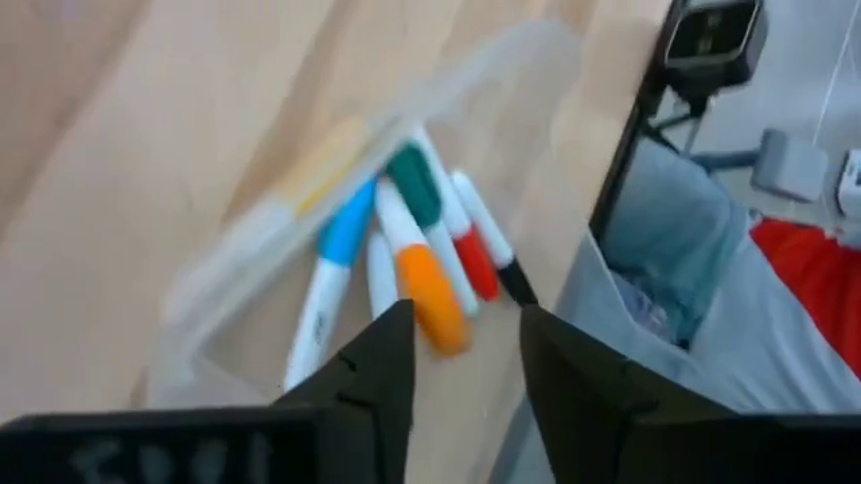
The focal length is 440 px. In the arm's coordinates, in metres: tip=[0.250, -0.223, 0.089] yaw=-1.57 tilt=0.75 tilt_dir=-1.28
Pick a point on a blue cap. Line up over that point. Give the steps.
Blue cap: at (339, 242)
Where the gripper would land: (350, 281)
Offset right in the image ≈ -0.003 m
Offset up in the image ≈ 0.014 m
Image right, in the arm's axes = (cos(yaw), sin(yaw)) = (cos(-1.57), sin(-1.57)) = (0.001, -1.000)
Image up, in the arm's axes = (-sin(yaw), cos(yaw)) = (1.000, 0.001)
Move = offset right × image right + offset up × image up = -0.003 × (0.001, -1.000) + 0.014 × (1.000, 0.001) = (0.014, 0.003) m
Goal = tip + move = (0.250, -0.223) + (0.014, 0.003) = (0.264, -0.220) m
Distance to move = √(0.014² + 0.003²) = 0.014 m
Lined up before moving (within 0.02 m)? 0.014 < 0.02, so yes
